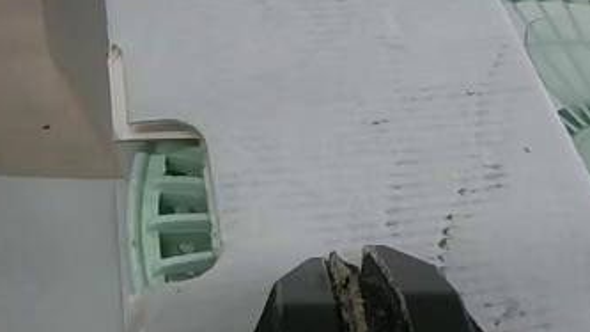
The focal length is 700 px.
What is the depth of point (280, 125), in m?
0.123
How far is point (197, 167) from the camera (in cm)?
11.8
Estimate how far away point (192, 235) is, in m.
0.111
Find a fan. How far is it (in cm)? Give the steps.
Position in the image: (167, 238)
Endpoints: (129, 217), (214, 213)
Size in the image = √((214 - 129)² + (217 - 213)²) = 85 px
Actual size ≈ 1.4 cm
Distance from the camera = focal length × actual size / size in the image = 700 × 1.4 / 85 = 11.5 cm
